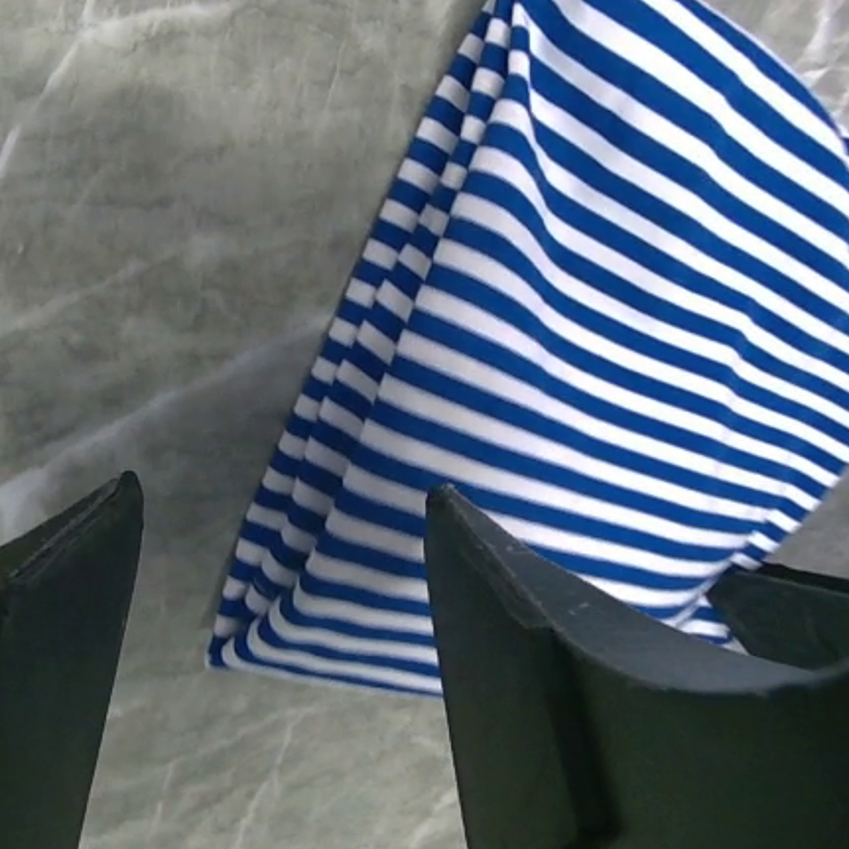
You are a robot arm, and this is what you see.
(1) The fabric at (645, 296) sits on which side of the fingers, left or right?
Solution: right
(2) I need the approach-axis distance from the fingertips to the fabric. Answer in centimetres. No need to be exact.
Solution: 6
